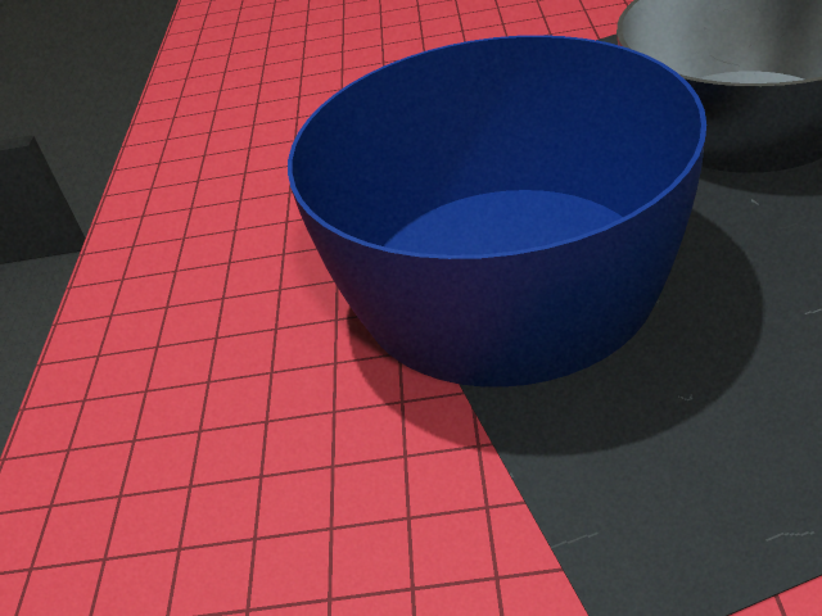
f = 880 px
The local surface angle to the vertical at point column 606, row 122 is 11°.
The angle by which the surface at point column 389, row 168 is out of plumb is 13°.
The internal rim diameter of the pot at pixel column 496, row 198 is 0.167 m.
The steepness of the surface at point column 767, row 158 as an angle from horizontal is 67°.
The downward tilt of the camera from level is 41°.
